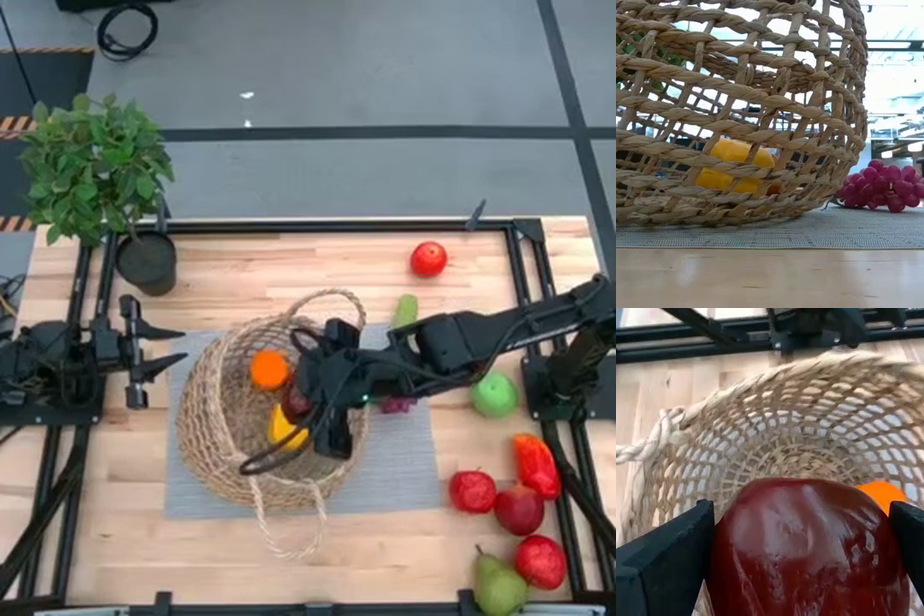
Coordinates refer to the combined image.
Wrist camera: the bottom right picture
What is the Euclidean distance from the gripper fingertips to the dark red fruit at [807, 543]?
About 1.0 inches.
